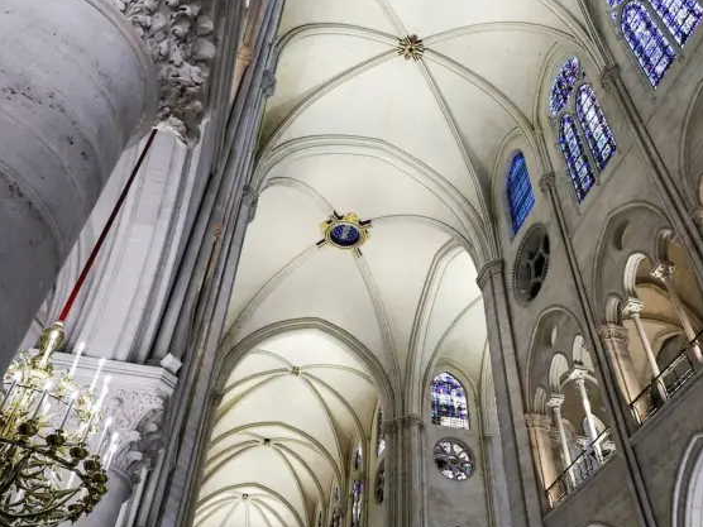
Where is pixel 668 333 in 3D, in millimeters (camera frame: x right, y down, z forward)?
(7198, 1588, 15508)

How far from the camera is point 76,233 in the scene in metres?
2.29

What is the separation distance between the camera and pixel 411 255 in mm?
20715

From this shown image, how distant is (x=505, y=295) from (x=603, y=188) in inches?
164

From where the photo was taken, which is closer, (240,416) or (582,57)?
(582,57)

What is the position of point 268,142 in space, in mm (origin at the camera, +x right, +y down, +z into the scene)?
(-1836, -2793, 16653)

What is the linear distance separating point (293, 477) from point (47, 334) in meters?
26.5

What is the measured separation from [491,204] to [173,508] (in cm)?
1032

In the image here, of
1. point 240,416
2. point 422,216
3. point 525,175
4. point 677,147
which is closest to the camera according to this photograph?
point 677,147

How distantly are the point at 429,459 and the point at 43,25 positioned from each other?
18.5 m

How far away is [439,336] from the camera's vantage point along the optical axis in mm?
21255

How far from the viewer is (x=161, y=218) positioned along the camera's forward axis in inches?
254

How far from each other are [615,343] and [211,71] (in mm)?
9691

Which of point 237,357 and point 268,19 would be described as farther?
point 237,357

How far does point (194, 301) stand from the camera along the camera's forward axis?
7409 mm

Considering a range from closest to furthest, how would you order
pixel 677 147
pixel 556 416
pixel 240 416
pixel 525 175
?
pixel 677 147, pixel 556 416, pixel 525 175, pixel 240 416

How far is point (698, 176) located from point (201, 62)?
854 centimetres

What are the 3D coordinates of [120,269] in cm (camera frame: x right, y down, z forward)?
(-185, 4, 614)

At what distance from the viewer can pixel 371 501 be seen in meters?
21.6

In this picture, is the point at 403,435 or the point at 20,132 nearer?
the point at 20,132

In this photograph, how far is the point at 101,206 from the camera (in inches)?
246

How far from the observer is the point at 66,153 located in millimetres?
2181

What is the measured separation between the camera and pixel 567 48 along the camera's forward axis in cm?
1447
